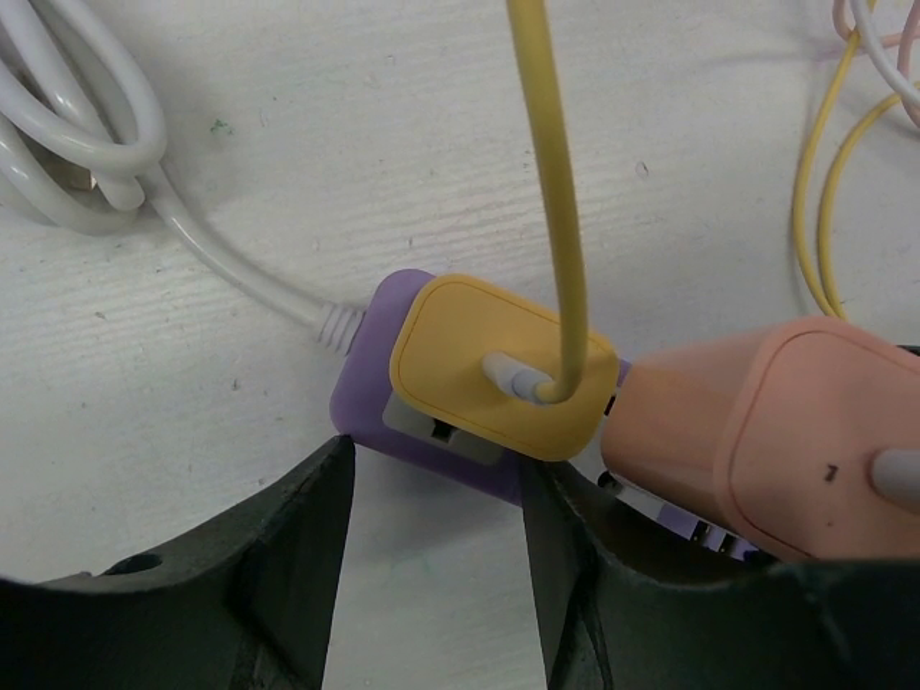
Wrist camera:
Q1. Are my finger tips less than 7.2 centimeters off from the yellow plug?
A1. yes

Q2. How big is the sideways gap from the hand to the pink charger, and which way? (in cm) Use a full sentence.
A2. The left-right offset of the pink charger with respect to the end effector is 4 centimeters right.

